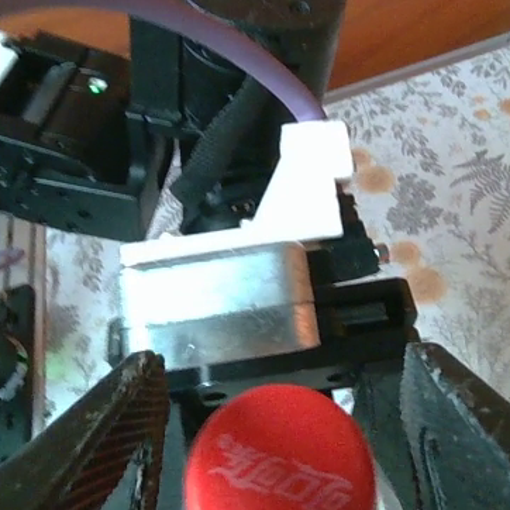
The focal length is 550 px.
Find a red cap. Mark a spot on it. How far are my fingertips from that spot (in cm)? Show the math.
Where the fingertips would meet: pixel (285, 372), depth ≈ 9.6 cm
Red cap: pixel (279, 476), depth ≈ 8.0 cm
Ahead = object depth - fingertip depth = 8.0 - 9.6 = -1.6 cm
Right of the fingertips ≈ -0.1 cm
Down from the fingertips ≈ 1.0 cm
Total distance = √(ahead² + right² + down²) = √((-1.6)² + (-0.1)² + 1.0²) = 1.9 cm
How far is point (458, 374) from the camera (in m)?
0.076
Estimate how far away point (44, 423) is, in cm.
51.5
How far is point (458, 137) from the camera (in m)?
0.656
